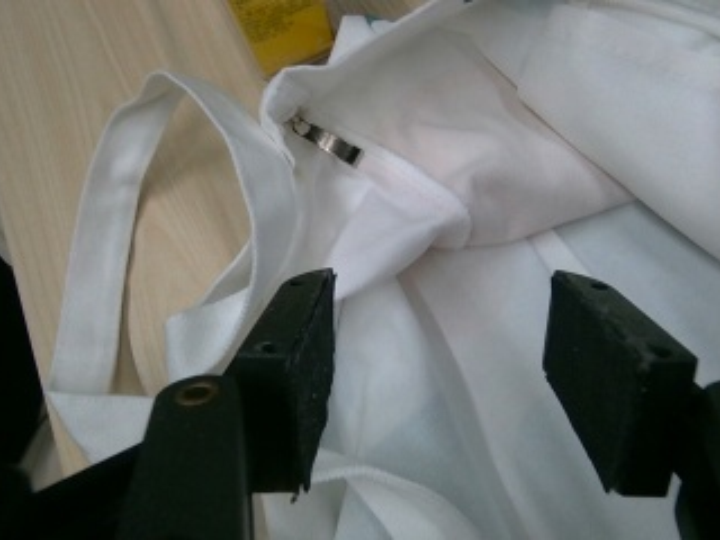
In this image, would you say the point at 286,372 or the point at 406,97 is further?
the point at 406,97

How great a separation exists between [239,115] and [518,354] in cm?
14.4

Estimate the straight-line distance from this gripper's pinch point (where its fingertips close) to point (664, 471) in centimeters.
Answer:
5.7

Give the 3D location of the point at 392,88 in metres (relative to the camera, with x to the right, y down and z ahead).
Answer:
(0.015, -0.082, 0.219)

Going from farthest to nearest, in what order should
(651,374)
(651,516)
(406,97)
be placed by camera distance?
(406,97) → (651,516) → (651,374)

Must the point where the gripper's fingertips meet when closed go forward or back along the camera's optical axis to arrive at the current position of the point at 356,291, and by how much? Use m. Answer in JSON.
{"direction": "forward", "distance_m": 0.063}

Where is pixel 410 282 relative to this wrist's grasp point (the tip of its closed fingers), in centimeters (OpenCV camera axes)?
(0.5, -0.1, 9.8)

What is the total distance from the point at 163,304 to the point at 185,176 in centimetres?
6.6

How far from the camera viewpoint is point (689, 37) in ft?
0.587

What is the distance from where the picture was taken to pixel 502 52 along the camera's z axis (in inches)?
8.24

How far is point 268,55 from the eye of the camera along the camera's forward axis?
0.802ft

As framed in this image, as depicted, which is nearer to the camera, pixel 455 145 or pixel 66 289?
pixel 455 145

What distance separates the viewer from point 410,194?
189 millimetres

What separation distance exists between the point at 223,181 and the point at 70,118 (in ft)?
0.338

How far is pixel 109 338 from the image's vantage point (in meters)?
0.220

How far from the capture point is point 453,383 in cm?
19.4

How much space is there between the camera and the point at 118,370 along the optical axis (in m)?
0.220

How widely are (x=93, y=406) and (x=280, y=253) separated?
86 mm

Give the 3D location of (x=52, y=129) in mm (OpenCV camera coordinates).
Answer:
(-166, -76, 275)

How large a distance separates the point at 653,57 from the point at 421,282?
12.6 cm

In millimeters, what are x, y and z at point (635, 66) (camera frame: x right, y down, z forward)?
(106, -79, 180)

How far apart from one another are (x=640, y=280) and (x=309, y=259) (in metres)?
0.135

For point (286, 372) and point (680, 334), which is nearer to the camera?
point (286, 372)

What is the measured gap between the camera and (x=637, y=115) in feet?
0.596

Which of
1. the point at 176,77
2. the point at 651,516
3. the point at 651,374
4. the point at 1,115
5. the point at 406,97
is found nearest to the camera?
the point at 651,374

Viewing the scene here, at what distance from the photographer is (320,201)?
0.207m

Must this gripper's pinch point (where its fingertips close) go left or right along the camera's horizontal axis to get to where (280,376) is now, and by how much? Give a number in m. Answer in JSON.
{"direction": "left", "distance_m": 0.028}
